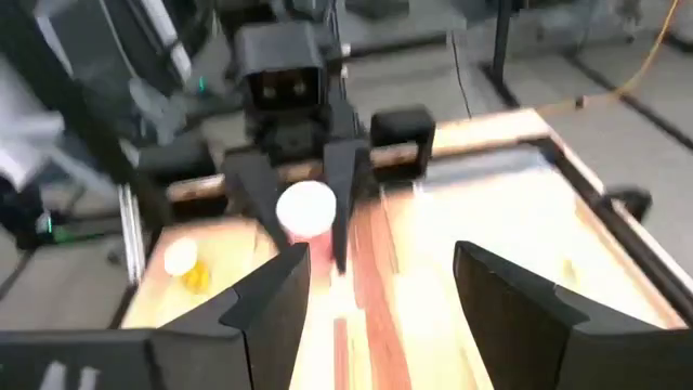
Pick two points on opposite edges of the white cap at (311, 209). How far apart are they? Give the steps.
Physical size ≈ 2.6 cm
Edges: (276, 209), (335, 209)
Size in the image = 335 − 276 = 59 px
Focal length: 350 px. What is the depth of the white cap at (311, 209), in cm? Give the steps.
Distance from the camera = focal length × physical size / size in the image = 350 × 2.6 / 59 = 15.4 cm
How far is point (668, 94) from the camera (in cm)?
211.2
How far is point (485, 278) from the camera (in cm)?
8.4
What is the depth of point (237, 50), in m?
0.194
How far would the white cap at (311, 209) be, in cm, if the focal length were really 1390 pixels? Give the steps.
Distance from the camera = focal length × physical size / size in the image = 1390 × 2.6 / 59 = 61.3 cm
